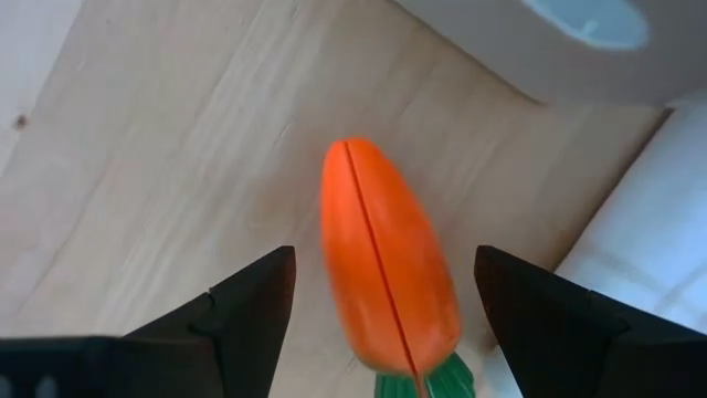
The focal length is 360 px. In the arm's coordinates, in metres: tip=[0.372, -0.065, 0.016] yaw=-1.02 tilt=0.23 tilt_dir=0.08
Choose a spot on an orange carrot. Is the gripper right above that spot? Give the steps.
Orange carrot: pixel (376, 210)
Spot straight below the gripper: (389, 265)
Offset right in the image ≈ -0.005 m
Offset up in the image ≈ 0.017 m
Image right, in the arm's axes = (cos(yaw), sin(yaw)) = (cos(-1.02), sin(-1.02)) = (0.523, -0.852)
Image up, in the arm's axes = (-sin(yaw), cos(yaw)) = (0.852, 0.523)
Move = offset right × image right + offset up × image up = -0.005 × (0.523, -0.852) + 0.017 × (0.852, 0.523) = (0.012, 0.013) m
Goal = tip + move = (0.372, -0.065) + (0.012, 0.013) = (0.384, -0.052) m
Distance to move = √(0.012² + 0.013²) = 0.018 m
Lined up (within 0.02 m)? 0.018 < 0.02, so yes
